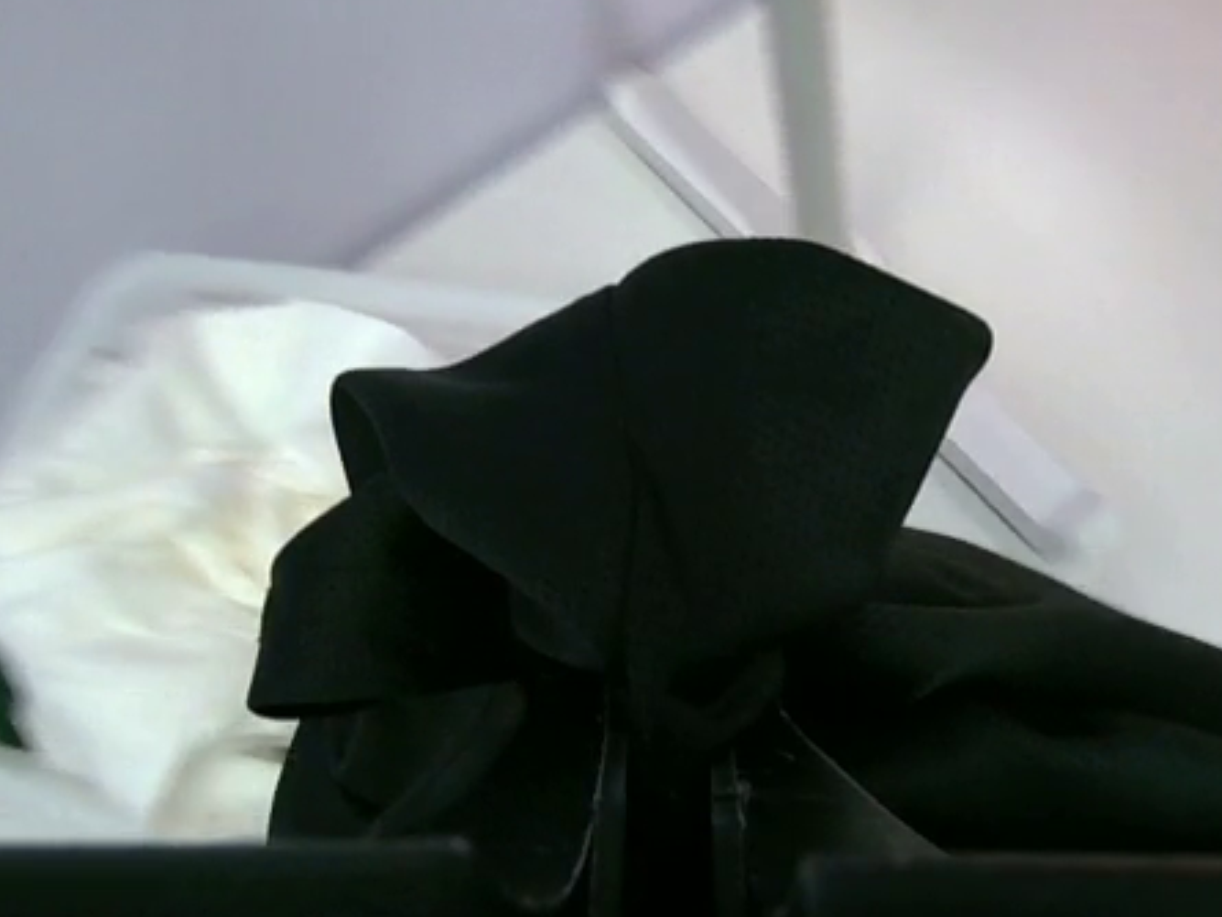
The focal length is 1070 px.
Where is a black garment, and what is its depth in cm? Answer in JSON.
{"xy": [641, 506], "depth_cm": 10.3}
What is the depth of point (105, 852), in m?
0.034
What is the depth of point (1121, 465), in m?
0.487
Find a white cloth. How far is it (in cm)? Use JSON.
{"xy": [116, 544], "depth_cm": 43.2}
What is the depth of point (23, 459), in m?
0.458
